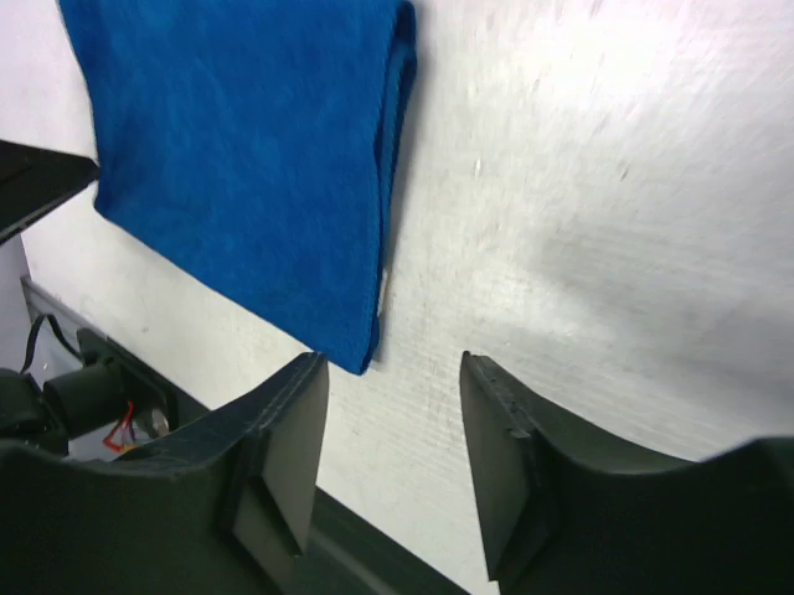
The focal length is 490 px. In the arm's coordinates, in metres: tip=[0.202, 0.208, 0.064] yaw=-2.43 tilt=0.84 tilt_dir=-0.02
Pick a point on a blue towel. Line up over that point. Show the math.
Blue towel: at (249, 114)
Spot straight below the gripper: (493, 298)
Offset right in the image ≈ -0.144 m
Offset up in the image ≈ 0.070 m
Image right, in the arm's axes = (cos(yaw), sin(yaw)) = (cos(-2.43), sin(-2.43)) = (-0.757, -0.653)
Image up, in the arm's axes = (-sin(yaw), cos(yaw)) = (0.653, -0.757)
Move = offset right × image right + offset up × image up = -0.144 × (-0.757, -0.653) + 0.070 × (0.653, -0.757) = (0.155, 0.041) m
Goal = tip + move = (0.202, 0.208) + (0.155, 0.041) = (0.357, 0.249) m
Length of the move = √(0.155² + 0.041²) = 0.160 m
Lined up to begin with (within 0.02 m)? 0.160 ≥ 0.02, so no
